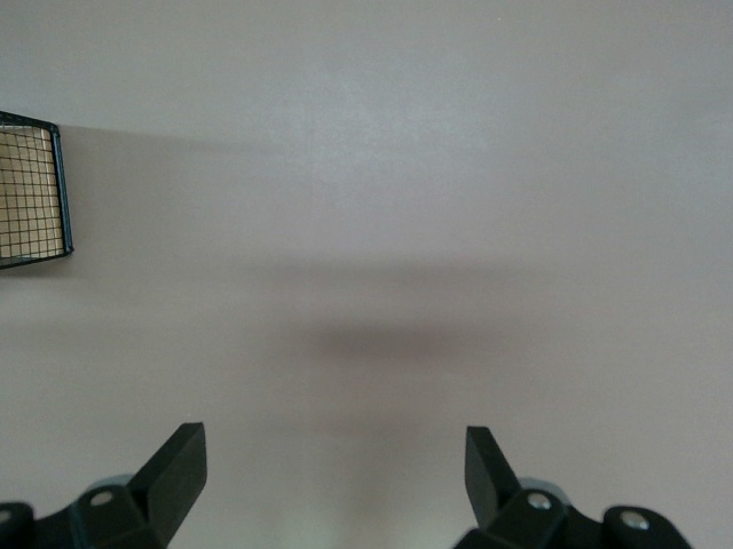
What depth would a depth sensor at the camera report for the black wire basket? around 511 mm
